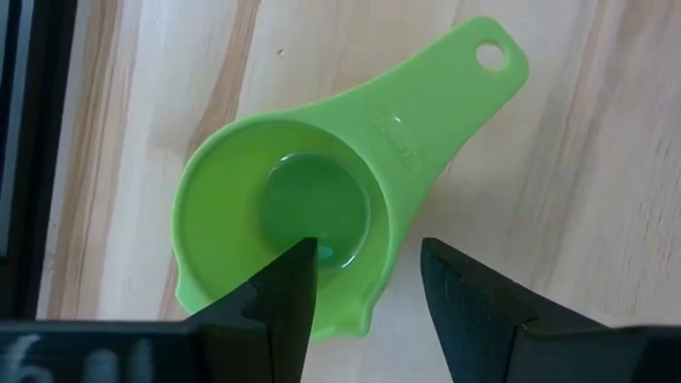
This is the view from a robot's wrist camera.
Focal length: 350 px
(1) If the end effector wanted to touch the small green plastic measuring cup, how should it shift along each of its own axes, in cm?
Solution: left 2.0, up 1.2 and forward 5.4
